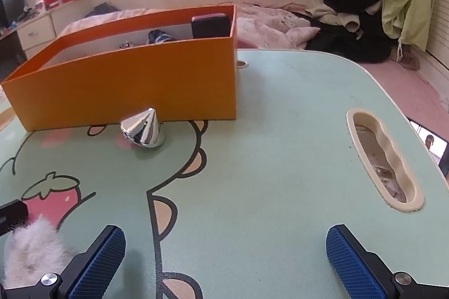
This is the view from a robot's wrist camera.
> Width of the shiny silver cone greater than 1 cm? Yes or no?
yes
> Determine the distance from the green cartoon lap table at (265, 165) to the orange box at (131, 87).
11.2 cm
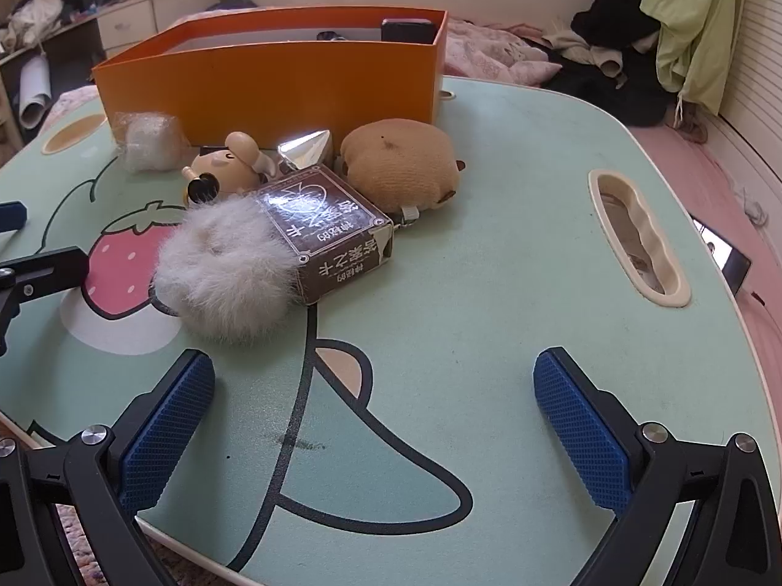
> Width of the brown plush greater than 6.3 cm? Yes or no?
no
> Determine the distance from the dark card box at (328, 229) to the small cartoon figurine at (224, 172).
5.6 cm
